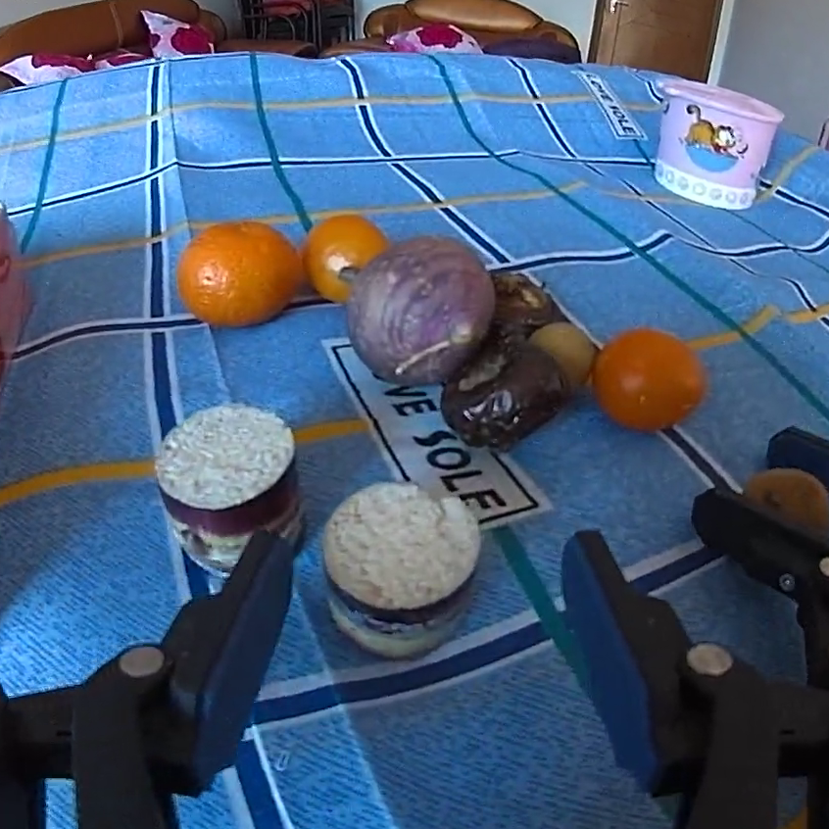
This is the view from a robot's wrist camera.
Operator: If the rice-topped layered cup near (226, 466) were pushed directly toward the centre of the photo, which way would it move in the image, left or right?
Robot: right
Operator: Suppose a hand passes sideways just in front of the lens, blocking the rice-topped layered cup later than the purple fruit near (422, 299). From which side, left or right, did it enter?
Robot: right
